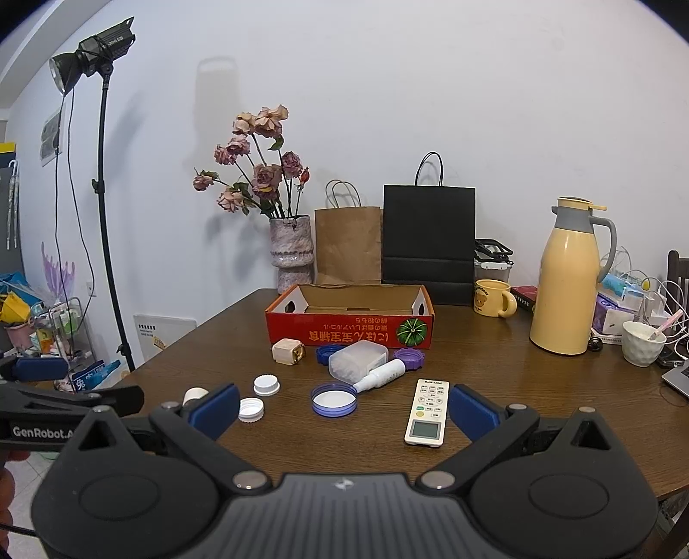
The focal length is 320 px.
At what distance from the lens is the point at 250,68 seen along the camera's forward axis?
856 mm

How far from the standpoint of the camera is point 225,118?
3.079 ft

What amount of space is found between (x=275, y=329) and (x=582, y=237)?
646mm

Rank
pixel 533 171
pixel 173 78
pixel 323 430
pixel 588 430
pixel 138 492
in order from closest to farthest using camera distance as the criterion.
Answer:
pixel 138 492
pixel 588 430
pixel 323 430
pixel 533 171
pixel 173 78

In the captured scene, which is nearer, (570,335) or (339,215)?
(570,335)

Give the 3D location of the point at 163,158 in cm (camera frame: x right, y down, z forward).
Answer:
(-74.0, -62.0, 103.9)

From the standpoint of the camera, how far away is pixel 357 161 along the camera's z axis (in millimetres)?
909

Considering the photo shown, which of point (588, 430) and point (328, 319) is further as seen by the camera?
point (328, 319)

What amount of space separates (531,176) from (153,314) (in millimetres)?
1612

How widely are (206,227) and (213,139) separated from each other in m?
0.339

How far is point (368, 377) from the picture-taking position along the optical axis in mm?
481

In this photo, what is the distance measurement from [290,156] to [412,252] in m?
0.421

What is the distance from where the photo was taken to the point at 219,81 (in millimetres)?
891

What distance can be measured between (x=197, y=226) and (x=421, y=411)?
42.16 inches

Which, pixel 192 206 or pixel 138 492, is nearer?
pixel 138 492

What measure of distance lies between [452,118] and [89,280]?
6.208 ft

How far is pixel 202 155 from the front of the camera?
100.4 centimetres

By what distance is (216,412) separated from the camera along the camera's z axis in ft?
0.347

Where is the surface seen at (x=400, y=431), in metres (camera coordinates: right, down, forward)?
(0.071, 0.157, 0.390)

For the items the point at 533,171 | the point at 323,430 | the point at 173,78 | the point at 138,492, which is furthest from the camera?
the point at 173,78

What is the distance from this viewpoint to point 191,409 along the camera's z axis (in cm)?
9.3

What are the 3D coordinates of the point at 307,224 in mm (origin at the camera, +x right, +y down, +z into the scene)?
(-115, -259, 930)

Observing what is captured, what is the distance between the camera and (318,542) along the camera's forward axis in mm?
40
